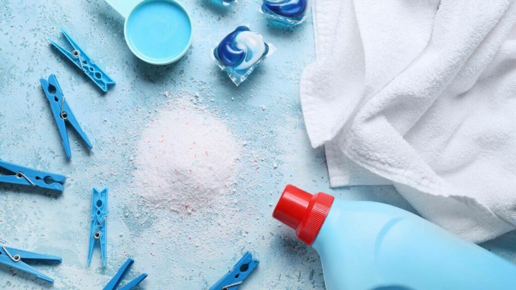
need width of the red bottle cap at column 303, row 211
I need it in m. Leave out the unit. 0.041
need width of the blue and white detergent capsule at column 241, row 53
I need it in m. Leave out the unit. 0.046
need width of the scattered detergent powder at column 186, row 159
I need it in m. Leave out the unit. 0.094
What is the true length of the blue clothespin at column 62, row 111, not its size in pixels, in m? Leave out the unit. 0.073
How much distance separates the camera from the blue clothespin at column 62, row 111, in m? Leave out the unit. 0.501
